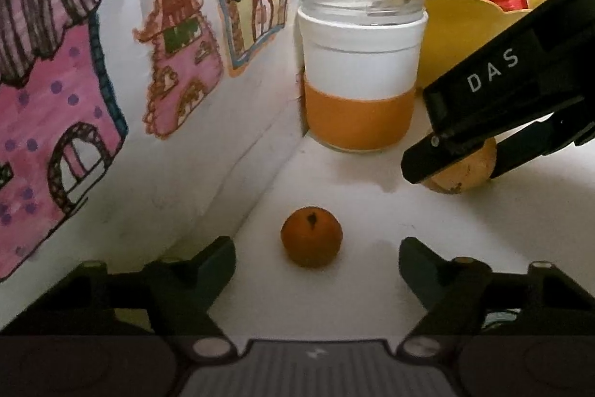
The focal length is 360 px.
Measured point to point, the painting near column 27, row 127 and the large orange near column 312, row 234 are 12.3 centimetres apart.
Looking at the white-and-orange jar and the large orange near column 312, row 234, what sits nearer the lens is the large orange.
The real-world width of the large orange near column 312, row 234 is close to 2.8 centimetres.
